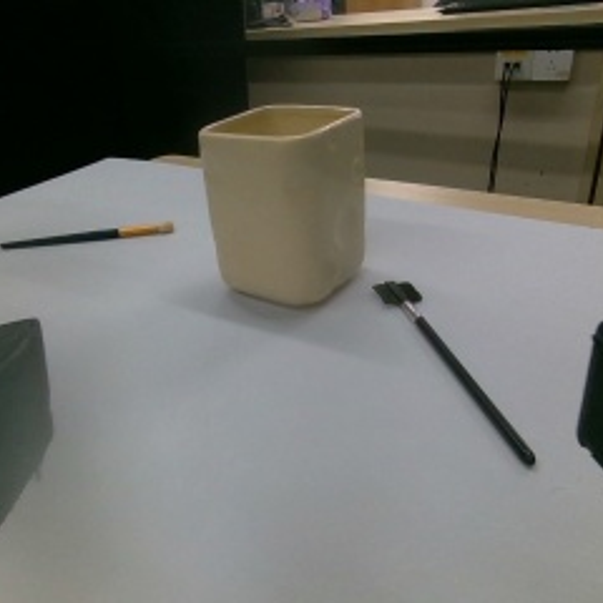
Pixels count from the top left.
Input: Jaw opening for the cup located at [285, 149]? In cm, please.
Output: ~9.7 centimetres
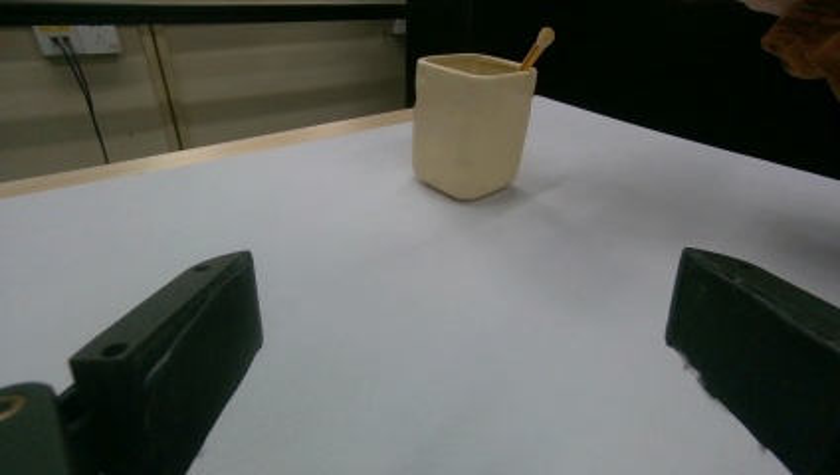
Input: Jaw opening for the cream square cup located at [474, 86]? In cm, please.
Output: ~9.6 centimetres
